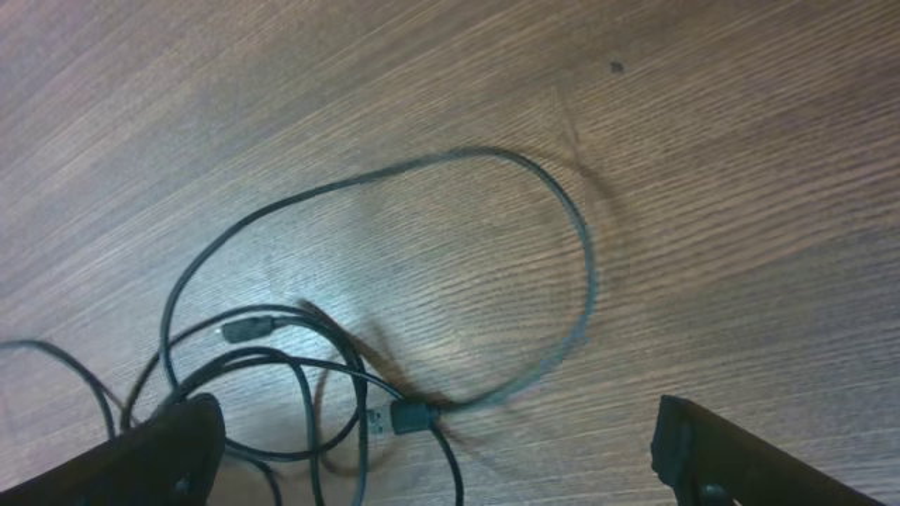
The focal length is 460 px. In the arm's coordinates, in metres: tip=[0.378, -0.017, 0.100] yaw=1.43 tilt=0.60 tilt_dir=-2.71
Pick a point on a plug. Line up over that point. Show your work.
Plug: pixel (408, 419)
Where the gripper would land: (533, 349)
Error right in the picture: about -0.058 m
Error up in the picture: about -0.037 m
Picture right, in the arm's axes = (cos(yaw), sin(yaw)) = (cos(1.43), sin(1.43)) = (0.140, 0.990)
Picture up, in the arm's axes = (-sin(yaw), cos(yaw)) = (-0.990, 0.140)
Move = error right * picture right + error up * picture up = -0.058 * (0.140, 0.990) + (-0.037) * (-0.990, 0.140) = (0.029, -0.063) m
Target = tip + move = (0.378, -0.017) + (0.029, -0.063) = (0.407, -0.080) m
Distance to move = sqrt(0.029^2 + (-0.063)^2) = 0.069 m
Lined up already (within 0.02 m)? 0.069 >= 0.02, so no
